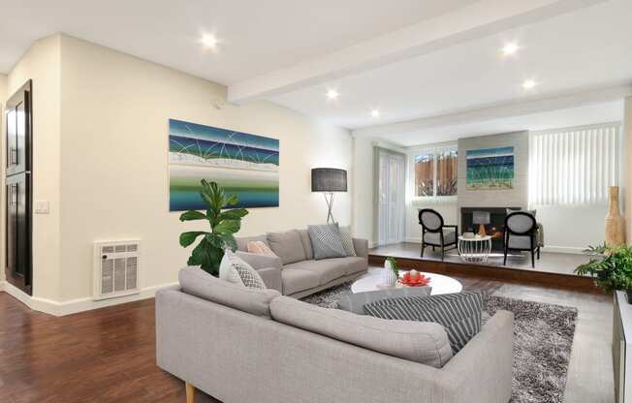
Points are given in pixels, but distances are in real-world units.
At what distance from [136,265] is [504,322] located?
11.8ft

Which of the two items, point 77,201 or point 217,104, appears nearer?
point 77,201

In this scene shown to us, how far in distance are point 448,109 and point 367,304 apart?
510 cm

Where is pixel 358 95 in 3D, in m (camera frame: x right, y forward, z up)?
(0.62, 5.02, 1.56)

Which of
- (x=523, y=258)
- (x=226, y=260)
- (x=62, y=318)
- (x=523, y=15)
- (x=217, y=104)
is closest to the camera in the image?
(x=226, y=260)

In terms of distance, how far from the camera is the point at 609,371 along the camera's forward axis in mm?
2250

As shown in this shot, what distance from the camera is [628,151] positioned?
460 centimetres

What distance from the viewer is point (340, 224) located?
272 inches

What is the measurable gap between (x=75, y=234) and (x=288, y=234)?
7.18 feet

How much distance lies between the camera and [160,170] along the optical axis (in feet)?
13.2

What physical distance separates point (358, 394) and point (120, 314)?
9.87ft

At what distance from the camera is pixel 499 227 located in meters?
7.15

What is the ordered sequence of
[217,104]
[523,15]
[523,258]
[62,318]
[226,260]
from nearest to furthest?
[226,260] → [523,15] → [62,318] → [217,104] → [523,258]

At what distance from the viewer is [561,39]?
3.29 metres

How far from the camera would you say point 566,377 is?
2.15 meters

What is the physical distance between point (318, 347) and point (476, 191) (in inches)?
285

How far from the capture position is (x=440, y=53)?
3633 mm

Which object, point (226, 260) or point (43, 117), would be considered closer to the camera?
point (226, 260)

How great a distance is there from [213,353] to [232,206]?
325cm

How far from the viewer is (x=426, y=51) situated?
126 inches

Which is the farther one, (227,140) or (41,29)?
(227,140)

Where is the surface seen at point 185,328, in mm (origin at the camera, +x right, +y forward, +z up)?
(-677, 1776, -662)

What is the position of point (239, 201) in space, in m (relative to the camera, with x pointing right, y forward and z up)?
(-1.08, 4.84, 0.01)
